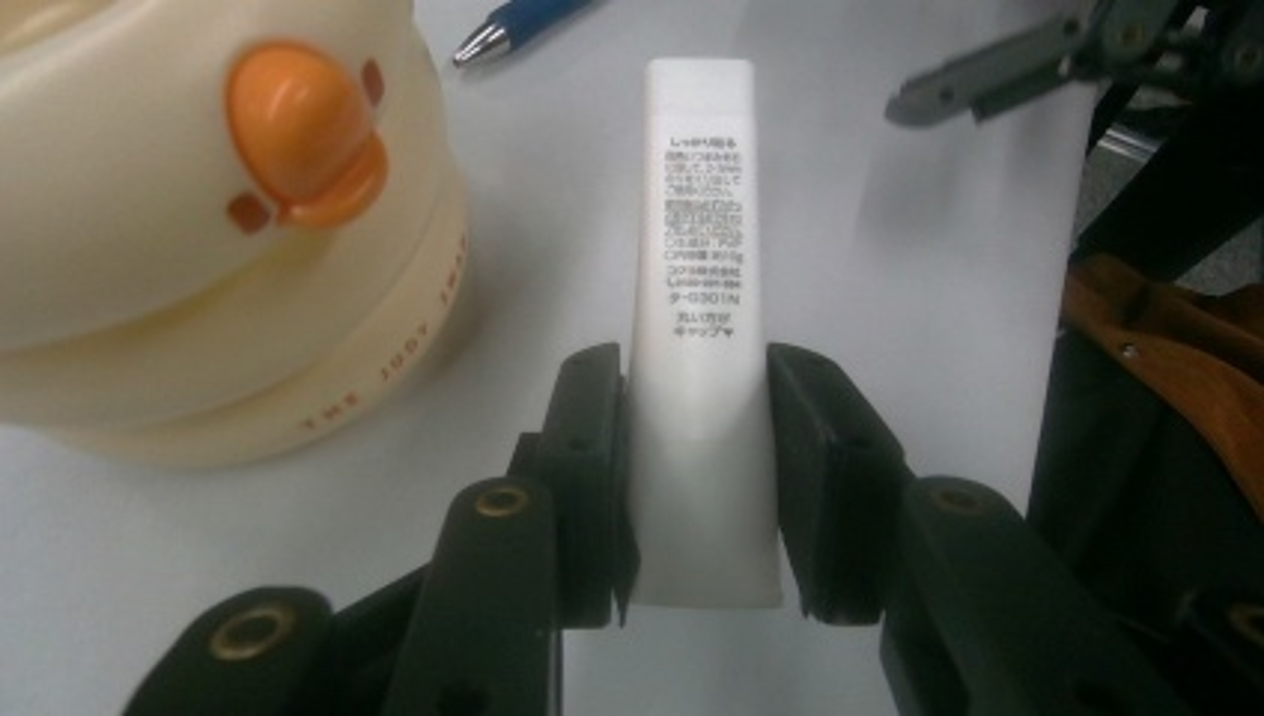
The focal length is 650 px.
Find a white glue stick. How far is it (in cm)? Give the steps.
Position in the image: (699, 428)
Endpoints: (688, 60), (706, 605)
Size in the image = √((706 - 688)² + (605 - 60)²) = 545 px
Real size ≈ 8.6 cm
Distance from the camera = focal length × real size / size in the image = 650 × 8.6 / 545 = 10.3 cm
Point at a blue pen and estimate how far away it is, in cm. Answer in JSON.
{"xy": [490, 49], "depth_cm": 18.4}
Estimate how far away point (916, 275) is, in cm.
18.2
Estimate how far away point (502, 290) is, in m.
0.17
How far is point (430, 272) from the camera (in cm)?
13.6
